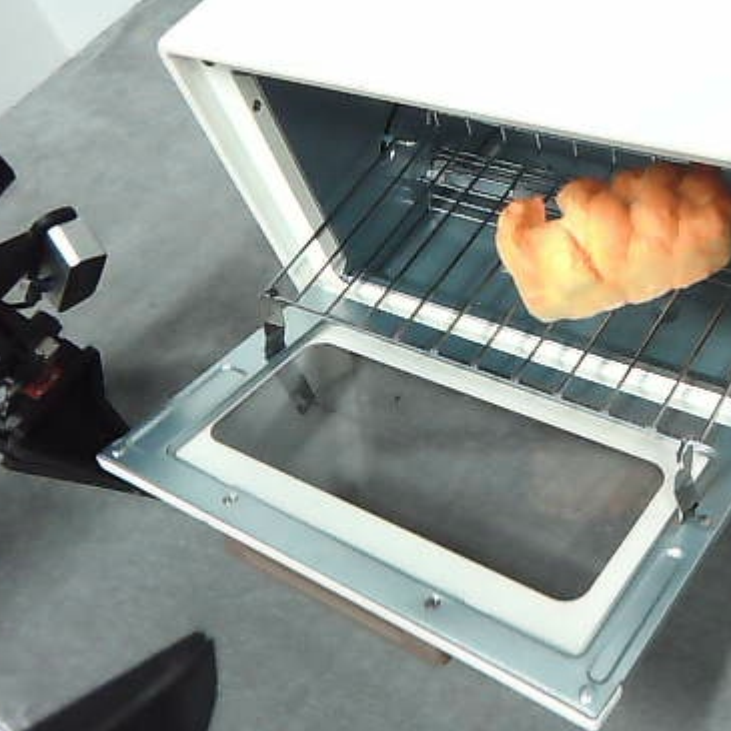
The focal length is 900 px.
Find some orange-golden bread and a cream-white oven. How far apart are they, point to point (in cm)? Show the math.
Orange-golden bread: at (621, 237), depth ≈ 38.7 cm
Cream-white oven: at (641, 47), depth ≈ 33.2 cm
Offset in the image plane ≈ 5.7 cm
Depth offset = 38.7 − 33.2 = 5.5 cm
Distance = √(offset in the image plane² + depth offset²) = √(5.7² + 5.5²) = 7.9 cm
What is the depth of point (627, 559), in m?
0.38
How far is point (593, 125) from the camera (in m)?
0.32
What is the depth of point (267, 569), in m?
0.49
